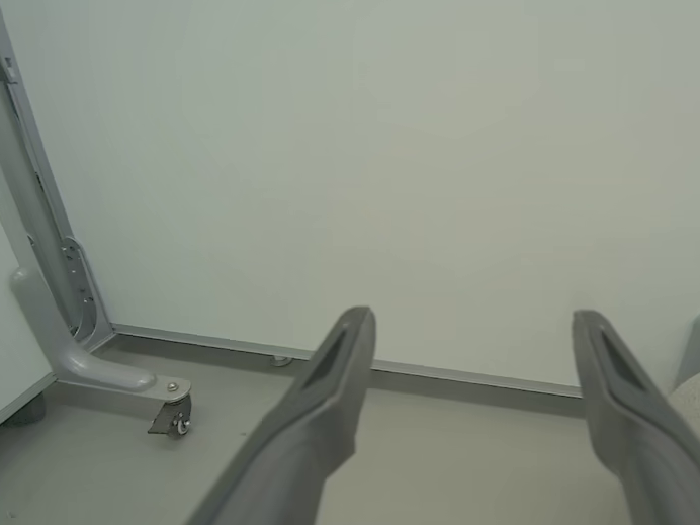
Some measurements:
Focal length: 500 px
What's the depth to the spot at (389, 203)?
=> about 68.8 centimetres
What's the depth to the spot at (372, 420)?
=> about 79.9 centimetres
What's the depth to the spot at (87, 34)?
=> about 75.0 centimetres
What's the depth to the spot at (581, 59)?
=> about 53.3 centimetres
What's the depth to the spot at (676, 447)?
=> about 6.3 centimetres
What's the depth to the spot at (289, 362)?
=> about 95.7 centimetres
